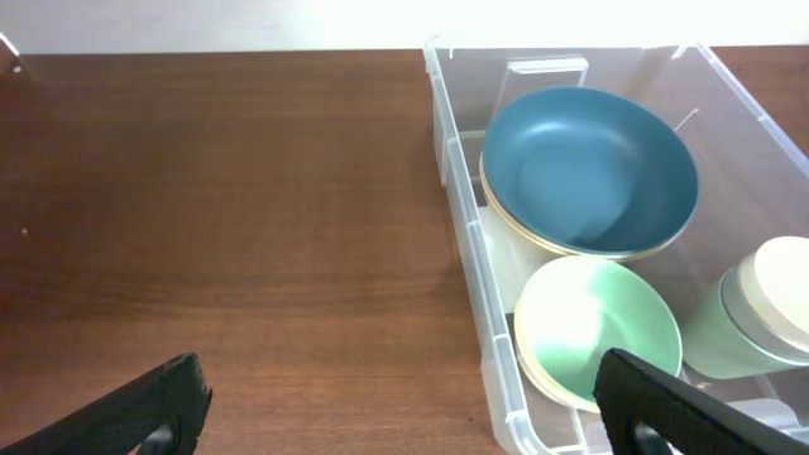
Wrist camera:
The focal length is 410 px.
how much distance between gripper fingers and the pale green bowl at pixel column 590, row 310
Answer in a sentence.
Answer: The pale green bowl at pixel column 590, row 310 sits 33.3 cm from the gripper's fingertips.
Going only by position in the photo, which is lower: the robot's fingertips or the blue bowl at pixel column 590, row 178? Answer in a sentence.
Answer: In the photo, the robot's fingertips appear lower than the blue bowl at pixel column 590, row 178.
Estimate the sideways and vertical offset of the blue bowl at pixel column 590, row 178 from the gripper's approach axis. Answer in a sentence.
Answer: The sideways and vertical offset from the gripper's axis to the blue bowl at pixel column 590, row 178 is 20.1 cm right and 7.5 cm down.
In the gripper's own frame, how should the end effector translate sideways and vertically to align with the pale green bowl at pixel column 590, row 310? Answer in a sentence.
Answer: To line the gripper up with the pale green bowl at pixel column 590, row 310 in its own frame, it should move 17.1 cm right and 16.2 cm down.
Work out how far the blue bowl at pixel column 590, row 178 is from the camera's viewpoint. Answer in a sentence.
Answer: The distance between the lens and the blue bowl at pixel column 590, row 178 is 44.5 cm.
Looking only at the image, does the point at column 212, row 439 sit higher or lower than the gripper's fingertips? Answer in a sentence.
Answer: In the image, the point at column 212, row 439 appears lower than the gripper's fingertips.
